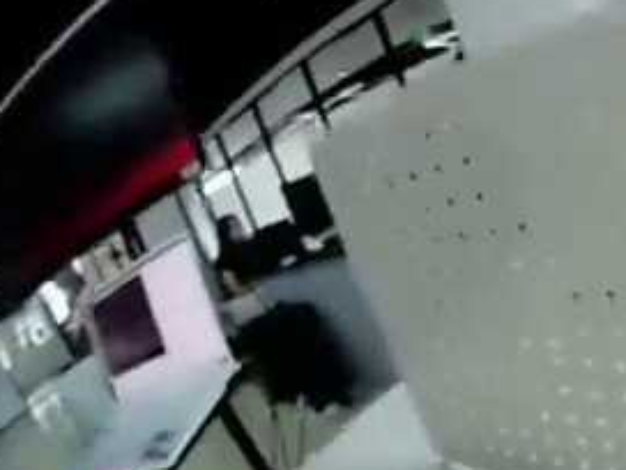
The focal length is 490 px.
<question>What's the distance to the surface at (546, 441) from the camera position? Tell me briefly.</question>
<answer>34.3 cm from the camera.</answer>
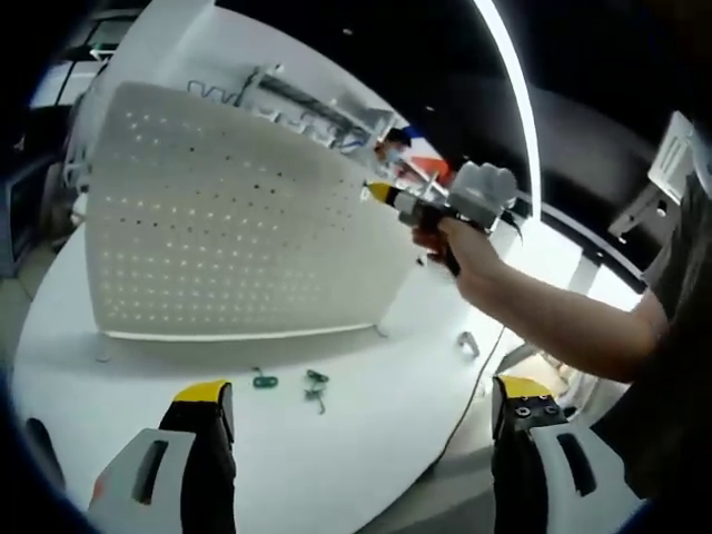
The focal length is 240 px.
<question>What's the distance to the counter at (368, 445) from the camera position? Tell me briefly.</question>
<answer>31.1 cm from the camera.</answer>
